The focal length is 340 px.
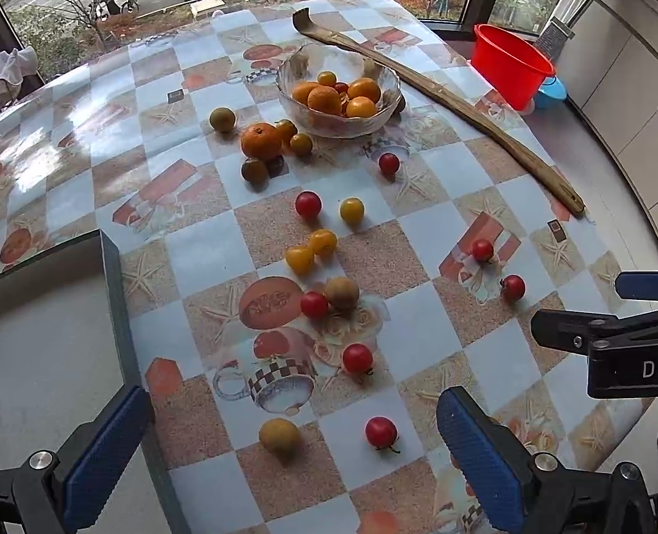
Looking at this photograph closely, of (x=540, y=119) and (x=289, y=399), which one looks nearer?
(x=289, y=399)

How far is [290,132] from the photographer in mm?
321

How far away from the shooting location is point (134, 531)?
178mm

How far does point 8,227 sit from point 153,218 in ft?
0.69

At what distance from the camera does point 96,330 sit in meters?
0.24

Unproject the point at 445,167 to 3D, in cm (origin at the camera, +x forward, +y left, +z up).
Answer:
(34.0, -12.4, 10.5)

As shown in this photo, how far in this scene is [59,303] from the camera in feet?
0.80

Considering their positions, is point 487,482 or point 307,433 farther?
point 307,433

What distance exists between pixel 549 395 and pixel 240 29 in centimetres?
59.4

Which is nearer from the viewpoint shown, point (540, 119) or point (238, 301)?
point (238, 301)

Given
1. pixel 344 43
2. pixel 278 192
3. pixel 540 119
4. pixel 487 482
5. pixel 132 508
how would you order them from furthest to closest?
pixel 540 119, pixel 344 43, pixel 278 192, pixel 132 508, pixel 487 482

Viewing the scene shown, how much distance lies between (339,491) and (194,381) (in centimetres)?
13.9

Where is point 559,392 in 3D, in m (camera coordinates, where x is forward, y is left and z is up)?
(0.255, -0.220, -0.111)

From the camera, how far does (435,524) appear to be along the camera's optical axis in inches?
7.99

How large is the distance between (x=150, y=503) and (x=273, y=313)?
18.5 cm

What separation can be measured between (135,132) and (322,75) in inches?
8.73

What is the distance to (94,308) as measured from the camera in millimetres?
247

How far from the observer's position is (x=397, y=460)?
0.23 meters

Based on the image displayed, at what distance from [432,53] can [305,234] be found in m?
0.36

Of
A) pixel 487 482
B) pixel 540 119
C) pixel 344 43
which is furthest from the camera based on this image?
pixel 540 119

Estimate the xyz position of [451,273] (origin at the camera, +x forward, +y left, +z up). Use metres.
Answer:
(0.292, -0.109, -0.005)

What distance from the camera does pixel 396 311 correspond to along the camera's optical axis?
0.27 meters

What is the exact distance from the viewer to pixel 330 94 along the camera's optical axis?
28.8 cm
